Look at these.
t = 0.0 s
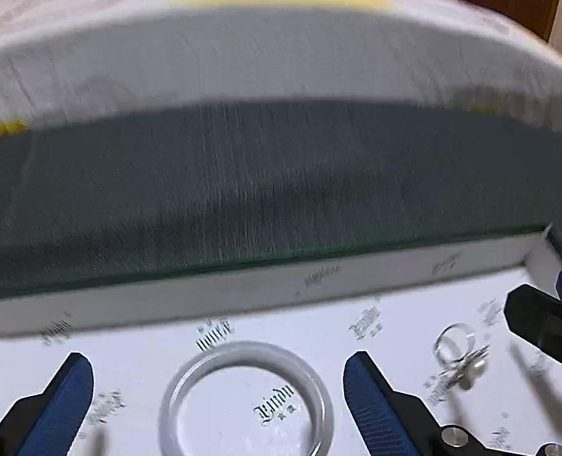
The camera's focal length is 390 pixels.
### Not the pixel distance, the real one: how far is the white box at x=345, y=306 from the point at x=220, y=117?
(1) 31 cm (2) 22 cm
(2) 22 cm

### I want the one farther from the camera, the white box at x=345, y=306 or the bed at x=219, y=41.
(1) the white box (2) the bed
(2) the bed

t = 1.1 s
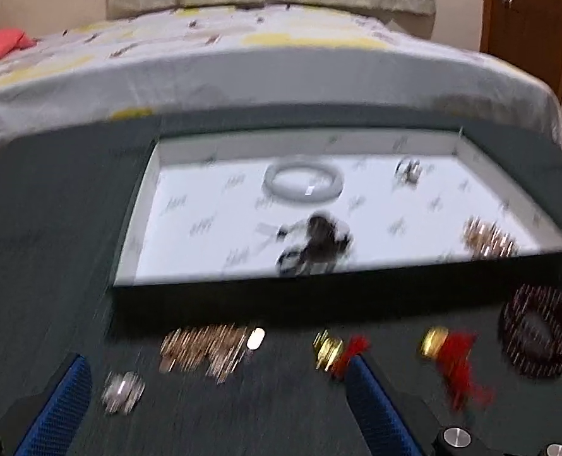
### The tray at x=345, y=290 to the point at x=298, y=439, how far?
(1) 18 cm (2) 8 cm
(2) 8 cm

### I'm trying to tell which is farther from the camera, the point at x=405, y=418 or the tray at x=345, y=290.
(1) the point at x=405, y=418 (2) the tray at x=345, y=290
(2) the tray at x=345, y=290

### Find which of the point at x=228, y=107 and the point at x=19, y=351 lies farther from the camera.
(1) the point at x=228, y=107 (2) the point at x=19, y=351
(1) the point at x=228, y=107

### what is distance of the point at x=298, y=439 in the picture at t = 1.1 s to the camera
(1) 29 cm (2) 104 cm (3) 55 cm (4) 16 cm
(4) 16 cm

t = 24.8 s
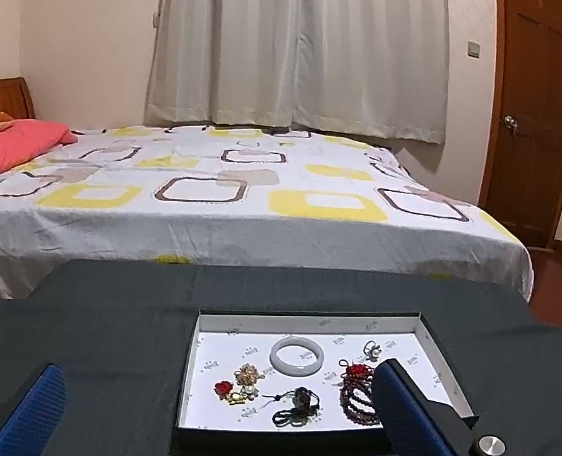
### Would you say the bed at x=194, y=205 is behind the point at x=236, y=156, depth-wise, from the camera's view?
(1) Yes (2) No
(2) No

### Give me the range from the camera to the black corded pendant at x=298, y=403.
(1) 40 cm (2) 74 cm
(1) 40 cm

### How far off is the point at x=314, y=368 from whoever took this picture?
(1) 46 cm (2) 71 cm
(1) 46 cm

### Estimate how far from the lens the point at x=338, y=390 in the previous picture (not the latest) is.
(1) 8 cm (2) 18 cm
(2) 18 cm

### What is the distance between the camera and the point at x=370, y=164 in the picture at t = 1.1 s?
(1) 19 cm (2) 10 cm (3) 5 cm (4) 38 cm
(4) 38 cm

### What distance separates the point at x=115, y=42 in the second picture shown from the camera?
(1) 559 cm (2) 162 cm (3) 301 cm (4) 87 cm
(4) 87 cm

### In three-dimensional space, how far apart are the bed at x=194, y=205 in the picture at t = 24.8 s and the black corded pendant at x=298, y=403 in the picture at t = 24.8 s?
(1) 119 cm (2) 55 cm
(2) 55 cm

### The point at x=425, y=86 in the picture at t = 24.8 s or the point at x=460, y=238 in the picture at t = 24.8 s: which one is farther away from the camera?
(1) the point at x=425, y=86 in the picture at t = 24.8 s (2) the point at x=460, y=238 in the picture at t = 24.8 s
(1) the point at x=425, y=86 in the picture at t = 24.8 s

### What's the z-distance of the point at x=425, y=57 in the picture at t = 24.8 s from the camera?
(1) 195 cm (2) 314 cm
(1) 195 cm

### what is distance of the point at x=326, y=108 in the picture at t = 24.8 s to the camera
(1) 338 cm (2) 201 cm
(2) 201 cm

